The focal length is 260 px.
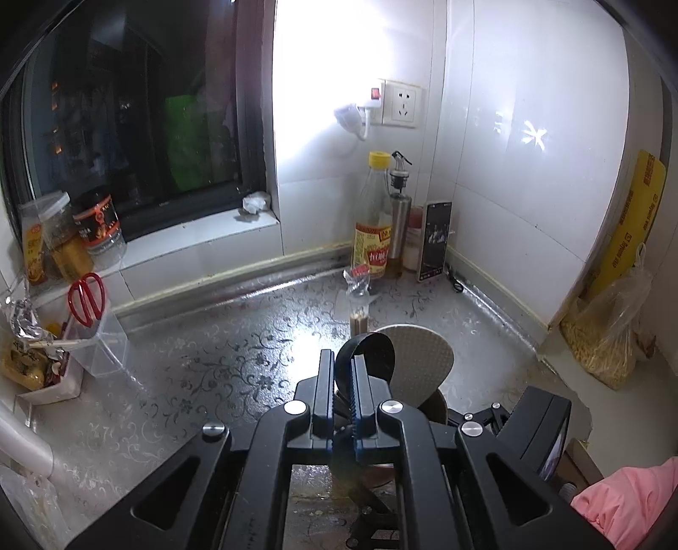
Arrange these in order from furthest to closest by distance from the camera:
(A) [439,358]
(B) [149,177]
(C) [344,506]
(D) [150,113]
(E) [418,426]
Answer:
1. (B) [149,177]
2. (D) [150,113]
3. (C) [344,506]
4. (A) [439,358]
5. (E) [418,426]

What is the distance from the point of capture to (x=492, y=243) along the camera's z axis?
43.0 centimetres

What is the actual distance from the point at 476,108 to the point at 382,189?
266mm

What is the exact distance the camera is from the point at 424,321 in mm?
432

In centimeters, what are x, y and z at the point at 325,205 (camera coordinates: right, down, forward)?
(-2.2, -15.3, 45.1)

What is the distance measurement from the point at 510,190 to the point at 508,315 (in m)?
0.23

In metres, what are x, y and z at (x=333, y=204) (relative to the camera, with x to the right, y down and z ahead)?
(-0.009, -0.156, 0.457)

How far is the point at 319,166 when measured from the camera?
0.40m

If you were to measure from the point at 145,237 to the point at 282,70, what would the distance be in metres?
0.38

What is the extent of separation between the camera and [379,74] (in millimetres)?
321

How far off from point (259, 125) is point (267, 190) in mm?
129

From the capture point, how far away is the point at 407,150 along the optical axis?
0.45m

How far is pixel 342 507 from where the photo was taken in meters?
0.21

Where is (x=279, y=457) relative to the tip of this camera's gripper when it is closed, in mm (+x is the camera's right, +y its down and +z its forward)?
(-14, 6, -77)

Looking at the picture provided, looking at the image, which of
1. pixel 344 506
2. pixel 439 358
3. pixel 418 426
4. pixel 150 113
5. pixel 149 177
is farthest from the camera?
pixel 149 177

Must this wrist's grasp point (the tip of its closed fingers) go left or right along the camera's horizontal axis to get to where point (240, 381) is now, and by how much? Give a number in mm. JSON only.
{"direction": "left", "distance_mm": 137}

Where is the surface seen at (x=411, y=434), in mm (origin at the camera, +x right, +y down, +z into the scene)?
(20, 39, 61)

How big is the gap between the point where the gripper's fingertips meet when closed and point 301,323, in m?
0.30

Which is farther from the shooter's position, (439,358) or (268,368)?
(268,368)

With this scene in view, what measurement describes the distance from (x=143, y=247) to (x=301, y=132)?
336mm

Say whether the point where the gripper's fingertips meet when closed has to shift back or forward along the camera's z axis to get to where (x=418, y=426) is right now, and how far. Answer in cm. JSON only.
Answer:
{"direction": "back", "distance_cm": 6.6}

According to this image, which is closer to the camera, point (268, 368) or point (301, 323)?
point (268, 368)

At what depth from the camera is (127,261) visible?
336 mm

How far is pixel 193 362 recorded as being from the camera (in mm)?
344

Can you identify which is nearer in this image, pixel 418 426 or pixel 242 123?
pixel 418 426

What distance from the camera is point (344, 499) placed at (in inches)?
8.56

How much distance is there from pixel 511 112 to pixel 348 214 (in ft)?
1.22
